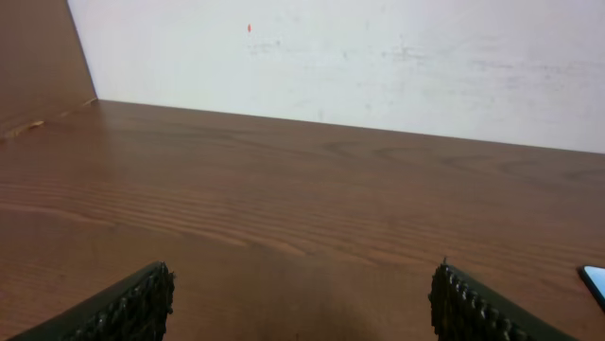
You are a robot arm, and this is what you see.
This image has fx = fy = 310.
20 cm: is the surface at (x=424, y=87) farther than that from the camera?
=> Yes
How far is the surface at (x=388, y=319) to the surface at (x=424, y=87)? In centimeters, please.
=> 42.7 cm
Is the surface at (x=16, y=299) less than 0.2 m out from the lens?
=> No
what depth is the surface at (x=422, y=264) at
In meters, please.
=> 0.318 m
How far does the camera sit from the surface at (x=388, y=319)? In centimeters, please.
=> 26.3 cm
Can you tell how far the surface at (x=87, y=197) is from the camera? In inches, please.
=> 14.9 in
